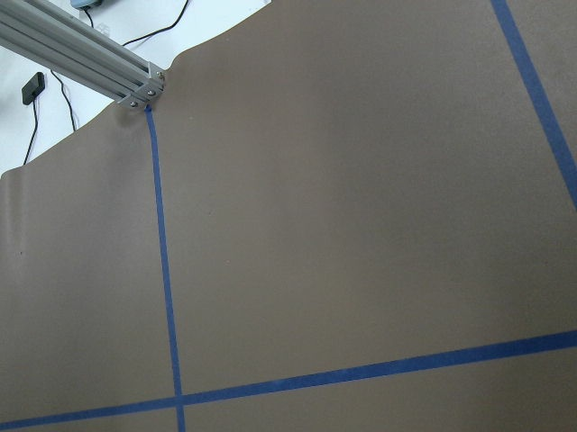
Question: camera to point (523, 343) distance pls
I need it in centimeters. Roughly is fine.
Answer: 29 centimeters

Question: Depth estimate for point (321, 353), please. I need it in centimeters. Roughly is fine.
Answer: 36 centimeters

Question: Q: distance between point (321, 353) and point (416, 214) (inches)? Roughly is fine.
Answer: 6 inches

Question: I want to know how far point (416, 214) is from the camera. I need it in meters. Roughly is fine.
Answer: 0.34 meters

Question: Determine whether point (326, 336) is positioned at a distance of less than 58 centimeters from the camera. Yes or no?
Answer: Yes

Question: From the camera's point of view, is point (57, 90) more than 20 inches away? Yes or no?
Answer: Yes

